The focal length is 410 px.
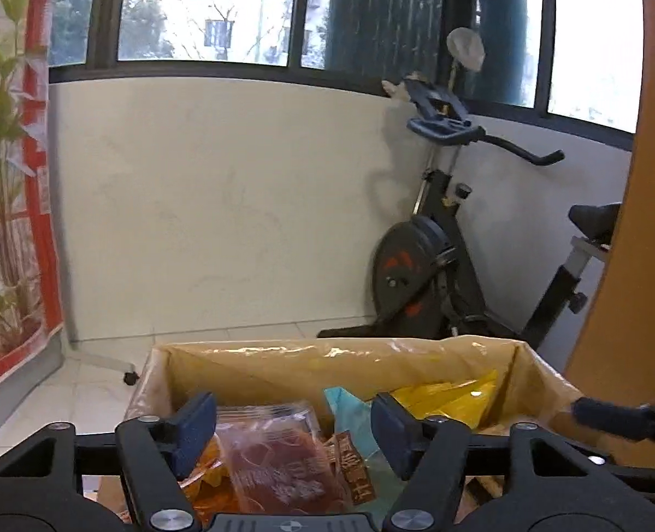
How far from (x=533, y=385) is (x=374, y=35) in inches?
68.19

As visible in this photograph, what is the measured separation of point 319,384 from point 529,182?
1254 mm

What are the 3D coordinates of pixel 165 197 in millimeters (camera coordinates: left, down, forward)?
(573, -254, 1366)

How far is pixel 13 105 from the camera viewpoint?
794mm

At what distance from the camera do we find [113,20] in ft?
3.867

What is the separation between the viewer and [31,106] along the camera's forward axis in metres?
0.867

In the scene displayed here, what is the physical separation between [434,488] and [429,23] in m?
2.064

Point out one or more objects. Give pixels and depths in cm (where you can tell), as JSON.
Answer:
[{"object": "orange bag", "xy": [204, 486]}, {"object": "teal wrapper", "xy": [343, 407]}, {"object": "exercise bike", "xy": [442, 262], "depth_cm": 127.1}, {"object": "open cardboard box", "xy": [343, 358], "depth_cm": 28.7}, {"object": "red sauce packet", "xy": [283, 472]}, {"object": "yellow bag", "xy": [447, 399]}]

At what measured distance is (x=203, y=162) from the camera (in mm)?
1379

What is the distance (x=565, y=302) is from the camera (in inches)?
35.16

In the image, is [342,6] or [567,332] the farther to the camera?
[342,6]

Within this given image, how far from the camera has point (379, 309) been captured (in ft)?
5.324

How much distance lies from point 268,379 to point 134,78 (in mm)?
1316

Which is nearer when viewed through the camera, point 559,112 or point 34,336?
point 34,336

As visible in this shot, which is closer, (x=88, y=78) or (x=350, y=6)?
(x=88, y=78)

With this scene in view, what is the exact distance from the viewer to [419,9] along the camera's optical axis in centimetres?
162.3

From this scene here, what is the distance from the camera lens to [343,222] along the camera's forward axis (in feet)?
5.497

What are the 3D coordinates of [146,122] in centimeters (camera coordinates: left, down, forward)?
(61.3, -51.1, 124.8)
